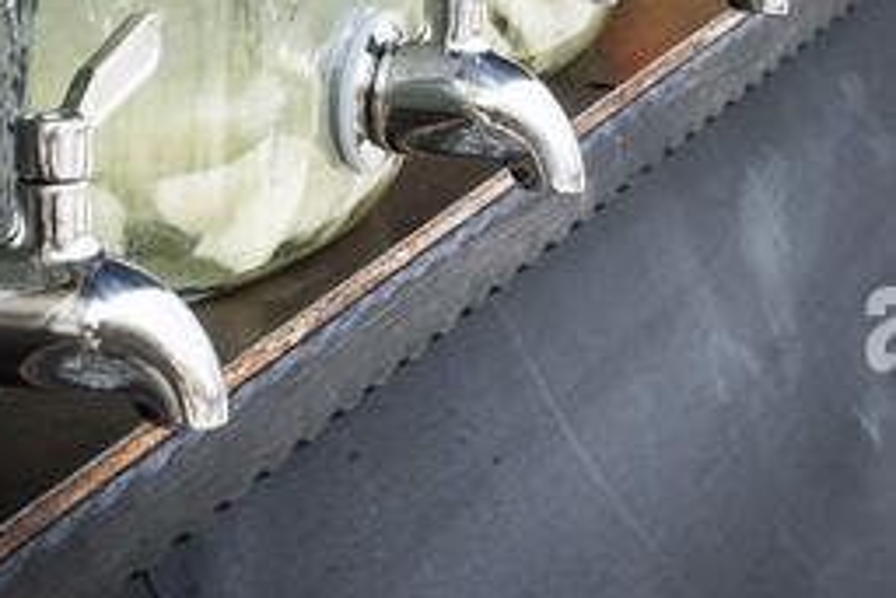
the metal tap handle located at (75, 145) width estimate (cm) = 1.5
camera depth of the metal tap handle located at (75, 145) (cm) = 98.3
